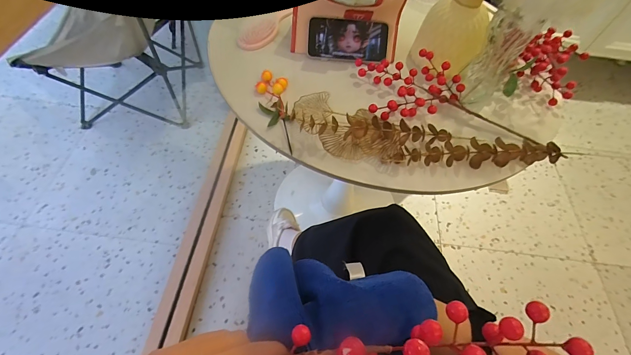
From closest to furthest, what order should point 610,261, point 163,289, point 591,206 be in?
point 163,289
point 610,261
point 591,206

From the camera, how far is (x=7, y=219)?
1093 mm

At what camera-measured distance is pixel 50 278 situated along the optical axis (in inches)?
39.47

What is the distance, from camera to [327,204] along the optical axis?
1100mm

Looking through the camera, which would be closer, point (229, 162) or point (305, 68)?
point (305, 68)

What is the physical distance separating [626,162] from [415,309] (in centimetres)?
178.3

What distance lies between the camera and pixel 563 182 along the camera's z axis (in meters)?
1.338

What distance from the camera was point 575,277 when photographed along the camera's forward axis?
1.128 m

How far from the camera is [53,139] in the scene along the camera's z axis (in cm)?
135.6

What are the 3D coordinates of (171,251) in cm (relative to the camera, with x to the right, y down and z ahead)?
(-50.3, 25.8, 108.4)

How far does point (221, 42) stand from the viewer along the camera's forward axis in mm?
574

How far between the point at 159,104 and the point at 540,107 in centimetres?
146.5

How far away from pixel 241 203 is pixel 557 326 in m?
1.207

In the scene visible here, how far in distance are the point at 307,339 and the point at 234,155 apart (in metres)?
1.104

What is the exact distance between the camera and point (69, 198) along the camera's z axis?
117.3 centimetres

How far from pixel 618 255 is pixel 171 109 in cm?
192.9

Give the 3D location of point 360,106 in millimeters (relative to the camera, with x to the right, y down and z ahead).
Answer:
(78, -121, 536)

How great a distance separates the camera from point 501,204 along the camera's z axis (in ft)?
4.157

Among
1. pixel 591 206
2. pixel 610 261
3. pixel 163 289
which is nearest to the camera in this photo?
pixel 163 289

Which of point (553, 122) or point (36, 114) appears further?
point (36, 114)

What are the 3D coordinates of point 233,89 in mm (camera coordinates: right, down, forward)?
(-137, -147, 518)

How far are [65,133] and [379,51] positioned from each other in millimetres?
1443

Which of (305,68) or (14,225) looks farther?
(14,225)
